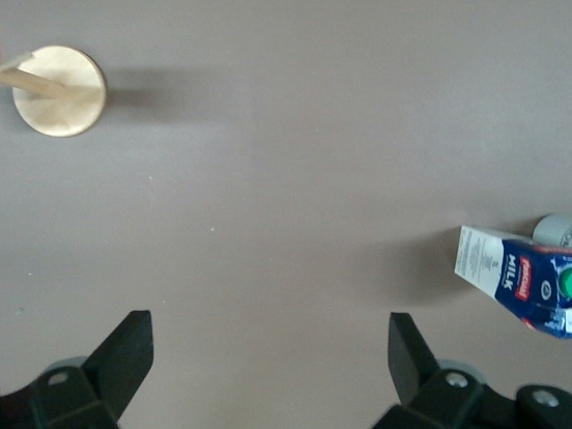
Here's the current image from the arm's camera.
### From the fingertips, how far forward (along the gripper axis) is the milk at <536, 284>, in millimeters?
About 244 millimeters

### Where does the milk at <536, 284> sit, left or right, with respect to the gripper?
Right

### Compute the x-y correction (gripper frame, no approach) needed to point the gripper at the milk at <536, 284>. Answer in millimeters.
Right: 259 millimeters, down: 63 millimeters

